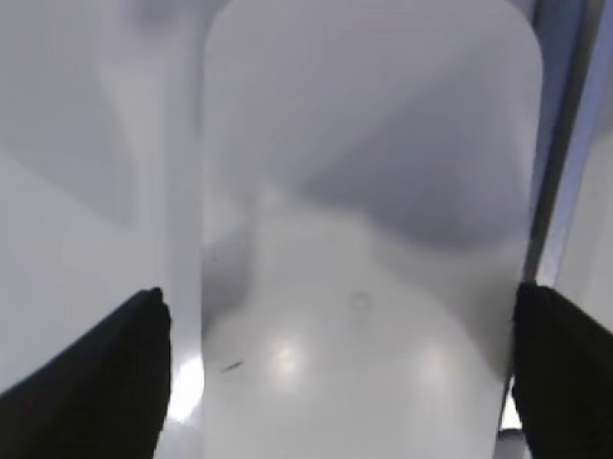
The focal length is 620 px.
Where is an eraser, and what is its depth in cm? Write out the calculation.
Pixel: (367, 169)
Edge pixels: (202, 249), (524, 252)
Span in pixels = sqrt((524 - 202)**2 + (252 - 249)**2) = 322 px
True span ~ 6.2 cm
Distance from the camera = focal length * true span / span in pixels = 620 * 6.2 / 322 = 11.9 cm
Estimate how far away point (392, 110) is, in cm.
11.5
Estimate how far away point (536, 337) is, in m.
0.110
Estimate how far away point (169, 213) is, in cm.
15.6
